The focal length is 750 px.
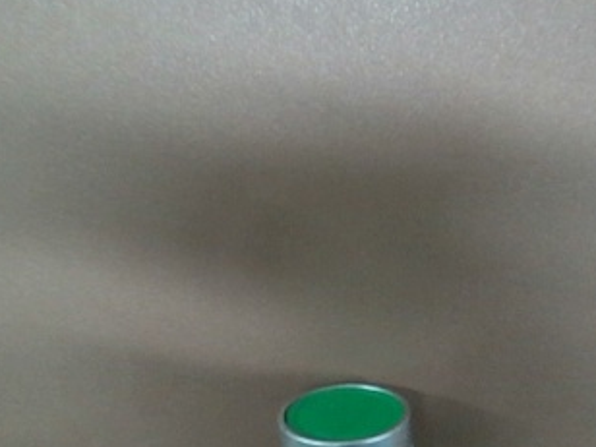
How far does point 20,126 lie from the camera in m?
0.155

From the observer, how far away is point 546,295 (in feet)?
0.514

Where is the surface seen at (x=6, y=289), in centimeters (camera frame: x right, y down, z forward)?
(-6.2, 1.4, 16.3)

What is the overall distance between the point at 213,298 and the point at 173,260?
0.012 m

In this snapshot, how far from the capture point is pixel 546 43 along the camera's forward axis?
0.475 feet

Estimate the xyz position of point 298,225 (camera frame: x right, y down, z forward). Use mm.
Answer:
(0, 1, 156)

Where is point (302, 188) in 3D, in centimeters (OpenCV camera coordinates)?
(0.1, -0.7, 15.4)

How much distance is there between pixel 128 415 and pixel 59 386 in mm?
16

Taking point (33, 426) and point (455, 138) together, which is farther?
point (33, 426)

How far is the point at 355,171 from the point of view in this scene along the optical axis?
153mm

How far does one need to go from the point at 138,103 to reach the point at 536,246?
8.6 cm

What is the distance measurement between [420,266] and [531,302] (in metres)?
0.025

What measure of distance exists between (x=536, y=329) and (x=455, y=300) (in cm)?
1.9

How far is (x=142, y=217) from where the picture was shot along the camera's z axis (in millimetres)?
158

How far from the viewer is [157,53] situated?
0.150 m

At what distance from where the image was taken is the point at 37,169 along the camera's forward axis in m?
0.156

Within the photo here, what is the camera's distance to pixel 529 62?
0.478 feet

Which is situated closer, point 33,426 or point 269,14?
point 269,14

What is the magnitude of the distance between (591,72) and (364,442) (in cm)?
8.6

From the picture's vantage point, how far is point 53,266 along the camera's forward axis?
0.529 feet
